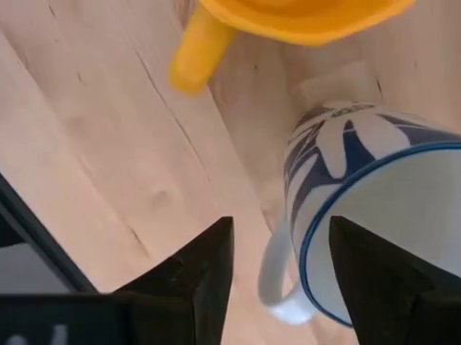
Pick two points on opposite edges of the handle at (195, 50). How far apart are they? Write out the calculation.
Real size: about 1.3 cm
Endpoints: (181, 43), (218, 61)
Size in the image = sqrt((218 - 181)^2 + (61 - 43)^2) = 41 px
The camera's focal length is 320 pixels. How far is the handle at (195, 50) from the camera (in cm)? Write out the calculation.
Distance from the camera = focal length * real size / size in the image = 320 * 1.3 / 41 = 10.1 cm
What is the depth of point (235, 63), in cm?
18.0
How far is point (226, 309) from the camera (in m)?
0.09
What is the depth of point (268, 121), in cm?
19.5
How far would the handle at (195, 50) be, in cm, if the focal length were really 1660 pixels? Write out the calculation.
Distance from the camera = focal length * real size / size in the image = 1660 * 1.3 / 41 = 52.6 cm
